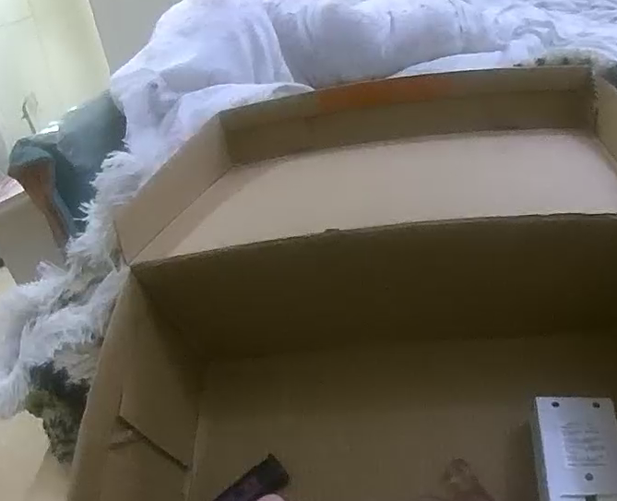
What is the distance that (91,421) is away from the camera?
0.867 ft

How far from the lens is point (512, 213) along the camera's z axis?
25.7 cm

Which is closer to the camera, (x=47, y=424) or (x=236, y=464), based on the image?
(x=236, y=464)

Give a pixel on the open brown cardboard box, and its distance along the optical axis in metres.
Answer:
[385, 357], 0.345 metres

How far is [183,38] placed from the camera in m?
0.74

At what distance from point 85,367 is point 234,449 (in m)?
0.13

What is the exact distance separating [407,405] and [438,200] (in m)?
0.12

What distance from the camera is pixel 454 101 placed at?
408mm

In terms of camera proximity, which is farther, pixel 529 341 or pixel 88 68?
pixel 88 68

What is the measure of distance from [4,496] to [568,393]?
1.30 metres

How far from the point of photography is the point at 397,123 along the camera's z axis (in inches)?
16.66

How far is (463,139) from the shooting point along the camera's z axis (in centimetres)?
38.8

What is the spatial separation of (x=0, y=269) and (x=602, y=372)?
9.702 feet

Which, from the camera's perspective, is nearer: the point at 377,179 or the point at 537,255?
the point at 537,255

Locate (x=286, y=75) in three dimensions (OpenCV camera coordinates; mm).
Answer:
(-41, -259, 812)

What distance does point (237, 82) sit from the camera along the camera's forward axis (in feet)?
2.40

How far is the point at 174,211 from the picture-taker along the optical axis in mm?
380

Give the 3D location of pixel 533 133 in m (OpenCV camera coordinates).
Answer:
(0.154, -0.090, 0.380)
